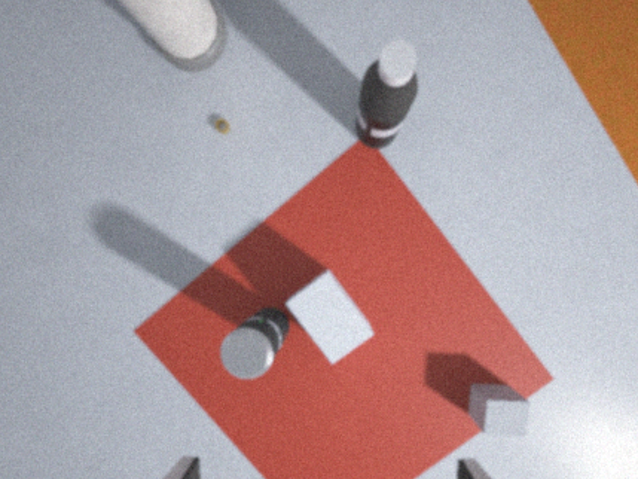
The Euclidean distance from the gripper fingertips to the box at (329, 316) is 28 centimetres.
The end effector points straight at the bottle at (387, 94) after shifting 5 centimetres to the right and 22 centimetres up.
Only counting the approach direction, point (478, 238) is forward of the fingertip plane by 35 centimetres.
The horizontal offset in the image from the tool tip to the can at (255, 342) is 7 centimetres to the left.
